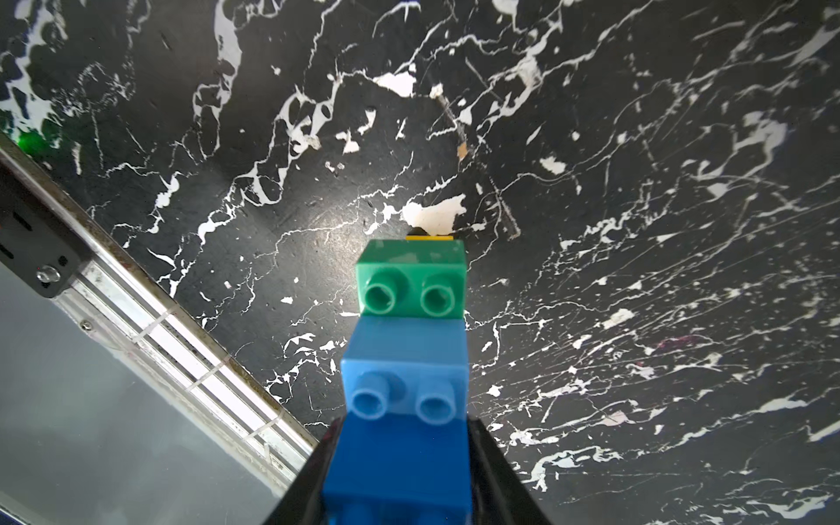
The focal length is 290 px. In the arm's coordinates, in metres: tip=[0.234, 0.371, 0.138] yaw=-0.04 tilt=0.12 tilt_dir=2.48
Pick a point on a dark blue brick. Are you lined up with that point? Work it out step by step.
Dark blue brick: at (400, 458)
Going straight down, the gripper lands at: (427, 270)
Gap right in the picture ≈ 0.000 m
Gap up in the picture ≈ 0.018 m, ignoring height (the point only appears below the landing spot because of the viewpoint)
Picture right, in the arm's axes = (cos(yaw), sin(yaw)) = (cos(-0.04), sin(-0.04)) = (0.999, -0.040)
Picture up, in the arm's axes = (-sin(yaw), cos(yaw)) = (0.040, 0.999)
Move = gap right × picture right + gap up × picture up = 0.000 × (0.999, -0.040) + 0.018 × (0.040, 0.999) = (0.001, 0.018) m
Goal = tip + move = (0.234, 0.371) + (0.001, 0.018) = (0.235, 0.389) m
Length of the move = √(0.001² + 0.018²) = 0.018 m
Lined up (within 0.02 m)? 0.018 < 0.02, so yes
